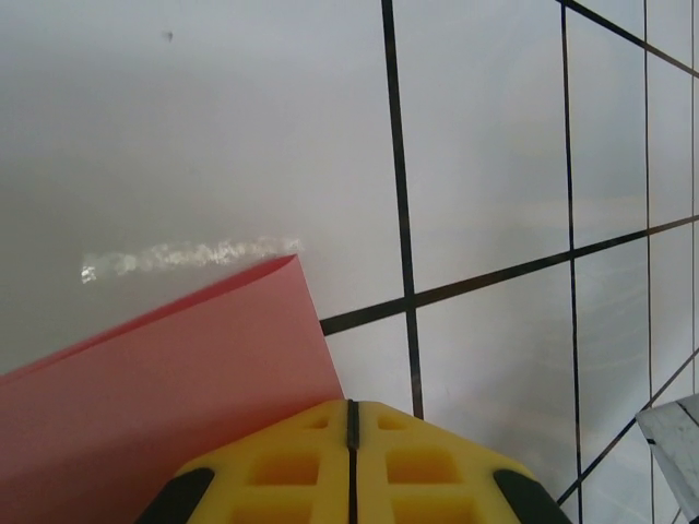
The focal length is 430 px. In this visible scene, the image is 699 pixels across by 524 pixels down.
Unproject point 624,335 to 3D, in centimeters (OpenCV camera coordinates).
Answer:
(14.2, 3.7, 22.0)

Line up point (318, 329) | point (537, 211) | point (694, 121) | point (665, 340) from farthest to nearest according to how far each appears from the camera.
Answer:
1. point (694, 121)
2. point (665, 340)
3. point (537, 211)
4. point (318, 329)

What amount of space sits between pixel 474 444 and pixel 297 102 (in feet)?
0.242

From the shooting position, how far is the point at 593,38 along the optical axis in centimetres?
18.6

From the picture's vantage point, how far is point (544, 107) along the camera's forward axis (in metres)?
0.159

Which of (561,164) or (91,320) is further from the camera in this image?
(561,164)

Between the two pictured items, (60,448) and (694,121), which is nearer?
(60,448)

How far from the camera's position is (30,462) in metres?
0.063

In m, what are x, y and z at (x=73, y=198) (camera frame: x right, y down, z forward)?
(-0.042, -0.010, 0.065)

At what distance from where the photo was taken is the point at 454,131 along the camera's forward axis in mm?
125

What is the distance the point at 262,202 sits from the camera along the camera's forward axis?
0.282 feet

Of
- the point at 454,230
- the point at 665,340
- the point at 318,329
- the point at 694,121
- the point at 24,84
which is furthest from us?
the point at 694,121

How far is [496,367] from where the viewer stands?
14.2cm

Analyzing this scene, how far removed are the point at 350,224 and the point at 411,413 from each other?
2.14 inches

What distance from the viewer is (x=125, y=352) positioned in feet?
0.231

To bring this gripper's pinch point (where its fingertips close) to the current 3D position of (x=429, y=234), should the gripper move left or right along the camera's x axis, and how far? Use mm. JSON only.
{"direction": "right", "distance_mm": 21}

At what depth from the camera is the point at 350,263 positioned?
0.101 m

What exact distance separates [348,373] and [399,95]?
0.070 metres

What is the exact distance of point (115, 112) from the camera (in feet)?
0.225

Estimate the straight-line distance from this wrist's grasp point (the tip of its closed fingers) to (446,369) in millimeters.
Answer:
42

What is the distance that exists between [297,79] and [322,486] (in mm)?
76

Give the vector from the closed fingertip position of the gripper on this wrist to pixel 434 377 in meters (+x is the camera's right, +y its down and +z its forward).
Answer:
(0.023, -0.002, 0.028)

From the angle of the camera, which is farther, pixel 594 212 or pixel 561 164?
pixel 594 212

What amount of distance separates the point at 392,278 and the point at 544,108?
10.0 cm

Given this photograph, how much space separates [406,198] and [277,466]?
7.1 centimetres

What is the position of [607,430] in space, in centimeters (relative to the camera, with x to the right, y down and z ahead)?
(12.7, 8.1, 20.9)

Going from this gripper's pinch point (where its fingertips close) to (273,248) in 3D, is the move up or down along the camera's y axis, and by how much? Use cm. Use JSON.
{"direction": "up", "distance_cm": 3.7}
